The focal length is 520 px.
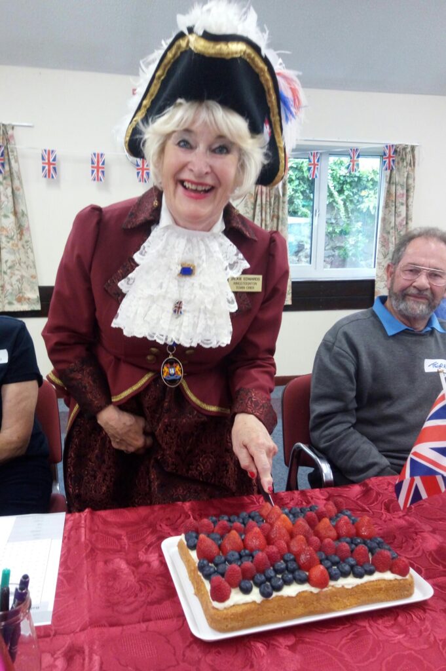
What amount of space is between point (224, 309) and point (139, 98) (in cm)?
60

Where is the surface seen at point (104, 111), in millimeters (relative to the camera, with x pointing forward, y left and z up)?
(4617, 1062, 2010)

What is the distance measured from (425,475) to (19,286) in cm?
422

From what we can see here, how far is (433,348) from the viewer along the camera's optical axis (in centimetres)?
213

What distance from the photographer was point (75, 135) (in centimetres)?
457

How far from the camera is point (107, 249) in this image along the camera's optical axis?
142cm

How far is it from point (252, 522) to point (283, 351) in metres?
4.45

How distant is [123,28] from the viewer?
3.79m

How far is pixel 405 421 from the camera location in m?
2.05

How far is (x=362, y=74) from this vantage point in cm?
470

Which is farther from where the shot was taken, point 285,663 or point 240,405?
point 240,405

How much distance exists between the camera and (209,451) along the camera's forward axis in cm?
156

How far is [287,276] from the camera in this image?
1598 millimetres

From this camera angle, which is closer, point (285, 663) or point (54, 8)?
point (285, 663)

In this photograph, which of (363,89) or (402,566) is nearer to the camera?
(402,566)

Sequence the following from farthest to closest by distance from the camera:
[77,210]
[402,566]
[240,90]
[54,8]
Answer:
1. [77,210]
2. [54,8]
3. [240,90]
4. [402,566]

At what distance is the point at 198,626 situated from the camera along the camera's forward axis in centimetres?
92

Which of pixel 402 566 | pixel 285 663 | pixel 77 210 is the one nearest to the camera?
pixel 285 663

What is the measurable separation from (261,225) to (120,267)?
380cm

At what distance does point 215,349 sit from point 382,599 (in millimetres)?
742

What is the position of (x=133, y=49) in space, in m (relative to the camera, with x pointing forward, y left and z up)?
(4.13, 0.72, 2.29)

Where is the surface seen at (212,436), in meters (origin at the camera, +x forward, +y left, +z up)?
(1.57, 0.03, -0.31)

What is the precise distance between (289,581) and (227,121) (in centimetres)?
102
